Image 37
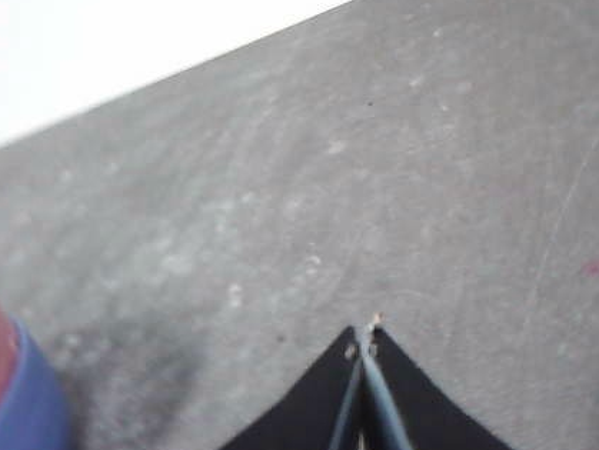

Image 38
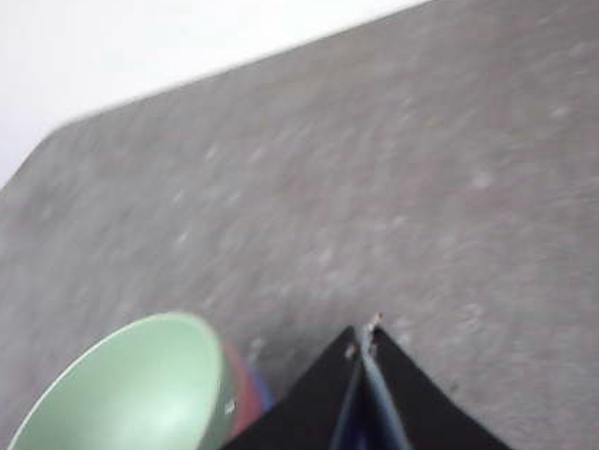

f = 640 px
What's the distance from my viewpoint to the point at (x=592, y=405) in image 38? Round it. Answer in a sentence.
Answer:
The camera is separated from the point at (x=592, y=405) in image 38 by 0.34 metres.
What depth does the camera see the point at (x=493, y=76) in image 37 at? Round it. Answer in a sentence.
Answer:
The distance between the camera and the point at (x=493, y=76) in image 37 comes out to 0.44 metres.
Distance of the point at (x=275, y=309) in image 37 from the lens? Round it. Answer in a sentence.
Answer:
From the lens, the point at (x=275, y=309) in image 37 is about 0.36 metres away.
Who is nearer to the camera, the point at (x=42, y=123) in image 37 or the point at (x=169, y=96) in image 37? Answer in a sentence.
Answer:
From the camera's viewpoint, the closer of the point at (x=42, y=123) in image 37 and the point at (x=169, y=96) in image 37 is the point at (x=169, y=96) in image 37.
